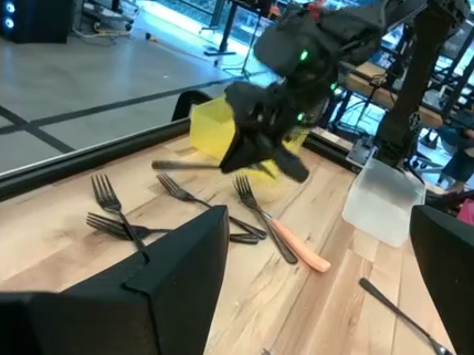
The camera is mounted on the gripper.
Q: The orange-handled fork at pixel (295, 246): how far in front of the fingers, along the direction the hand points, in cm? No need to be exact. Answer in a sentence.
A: Projected onto the approach axis, the distance from the fingertips to the orange-handled fork at pixel (295, 246) comes to 32 cm.
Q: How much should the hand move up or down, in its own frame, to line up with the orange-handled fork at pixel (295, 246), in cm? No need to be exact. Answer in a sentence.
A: The TCP, moving up or down in the gripper's frame to center on the orange-handled fork at pixel (295, 246), needs to go 22 cm down.
